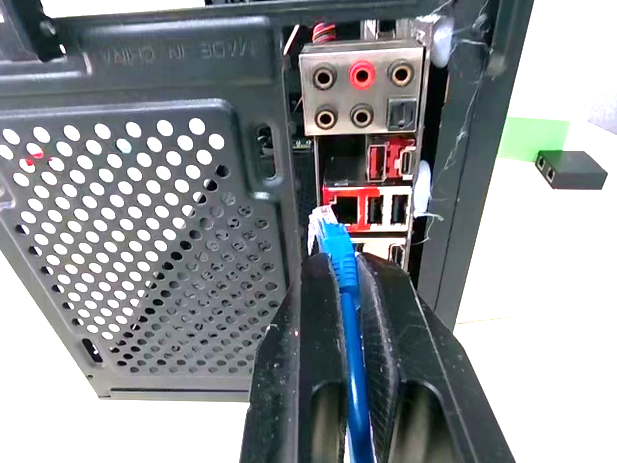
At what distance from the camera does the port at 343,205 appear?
0.147 m
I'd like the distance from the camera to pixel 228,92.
0.116 m
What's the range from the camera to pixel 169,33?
0.104 m
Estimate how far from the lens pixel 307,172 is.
0.138 m
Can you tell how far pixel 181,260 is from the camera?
0.158 m
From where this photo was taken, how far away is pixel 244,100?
0.118 m
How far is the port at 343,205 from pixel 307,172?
0.020 m
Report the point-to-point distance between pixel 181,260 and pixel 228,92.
0.074 m
